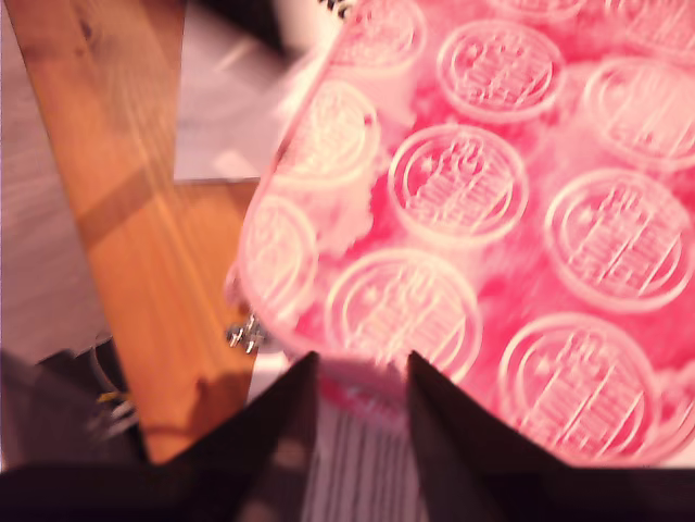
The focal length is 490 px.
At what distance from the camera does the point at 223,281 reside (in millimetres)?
278

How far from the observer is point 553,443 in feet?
0.539

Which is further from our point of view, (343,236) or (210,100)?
(210,100)

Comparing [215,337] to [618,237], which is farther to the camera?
[215,337]

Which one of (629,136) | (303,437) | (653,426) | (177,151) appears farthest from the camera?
(177,151)

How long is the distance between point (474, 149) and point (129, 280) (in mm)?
198

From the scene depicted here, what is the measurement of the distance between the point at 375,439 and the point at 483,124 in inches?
6.25

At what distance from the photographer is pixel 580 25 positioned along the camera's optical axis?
22.8 centimetres

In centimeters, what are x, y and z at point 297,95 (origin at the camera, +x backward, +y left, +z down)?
(-32.9, 3.9, -11.3)

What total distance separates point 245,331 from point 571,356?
0.539ft

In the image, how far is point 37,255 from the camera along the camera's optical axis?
967mm

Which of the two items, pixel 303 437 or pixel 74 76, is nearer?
pixel 303 437

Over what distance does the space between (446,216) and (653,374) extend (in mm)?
91

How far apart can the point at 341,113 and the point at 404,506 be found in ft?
0.606

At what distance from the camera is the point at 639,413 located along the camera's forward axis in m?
0.166

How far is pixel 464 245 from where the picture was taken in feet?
0.626

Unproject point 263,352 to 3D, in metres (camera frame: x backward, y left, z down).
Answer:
(-0.263, 0.049, 0.048)

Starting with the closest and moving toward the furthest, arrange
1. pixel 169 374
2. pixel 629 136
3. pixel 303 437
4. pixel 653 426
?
pixel 303 437, pixel 653 426, pixel 629 136, pixel 169 374

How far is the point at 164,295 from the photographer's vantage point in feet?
0.899

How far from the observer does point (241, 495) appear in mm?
71

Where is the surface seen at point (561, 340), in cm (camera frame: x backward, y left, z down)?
(-17.7, -7.4, 2.8)

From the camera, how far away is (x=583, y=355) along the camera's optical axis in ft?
0.573

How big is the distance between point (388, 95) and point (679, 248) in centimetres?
13.1
